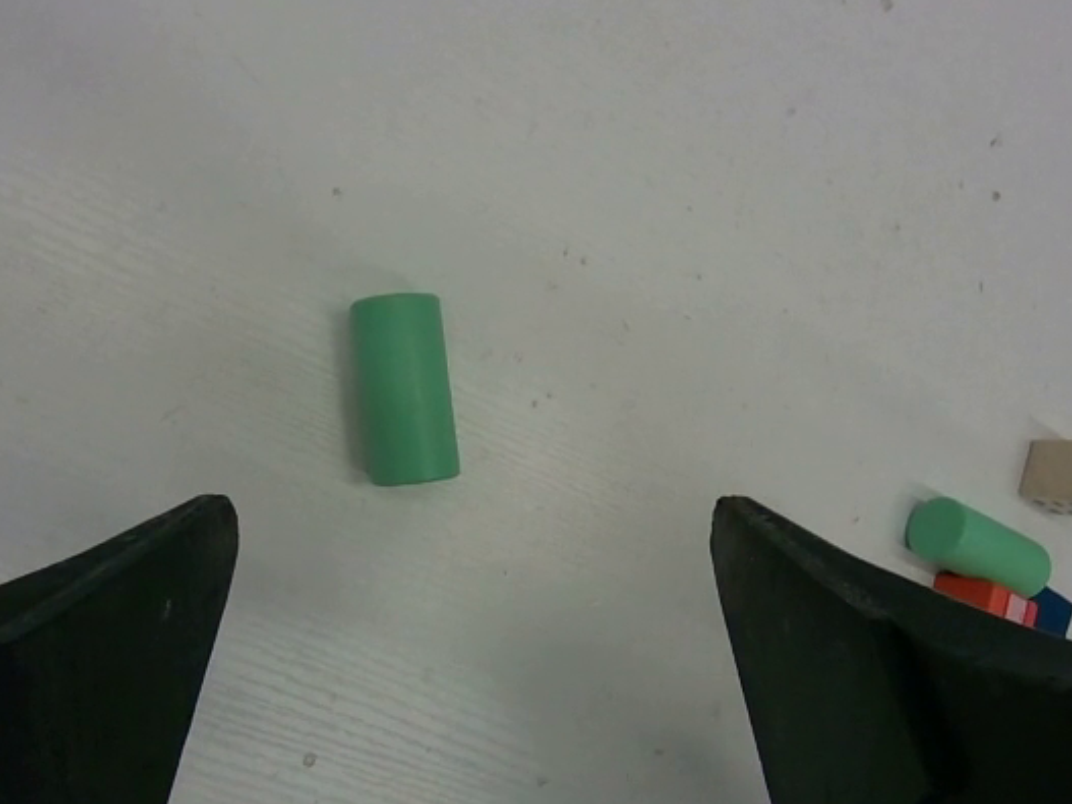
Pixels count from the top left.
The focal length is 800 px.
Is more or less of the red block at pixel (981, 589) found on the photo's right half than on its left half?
More
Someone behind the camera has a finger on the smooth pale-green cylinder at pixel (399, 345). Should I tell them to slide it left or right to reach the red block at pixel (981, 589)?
Right
